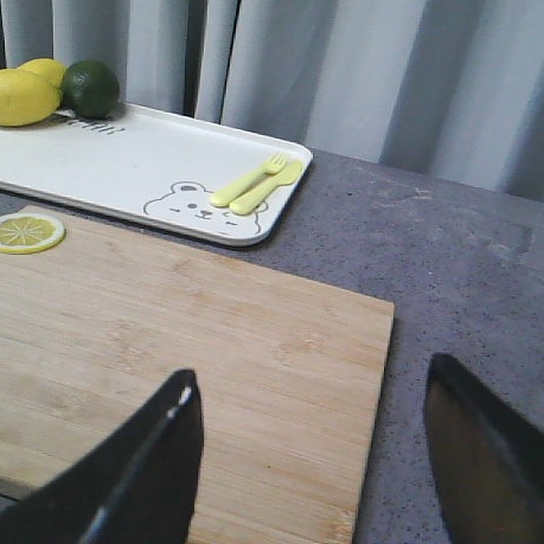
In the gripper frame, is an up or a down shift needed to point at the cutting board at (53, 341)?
down
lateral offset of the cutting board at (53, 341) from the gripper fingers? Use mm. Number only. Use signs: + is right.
-165
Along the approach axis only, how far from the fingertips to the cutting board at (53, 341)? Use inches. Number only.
9
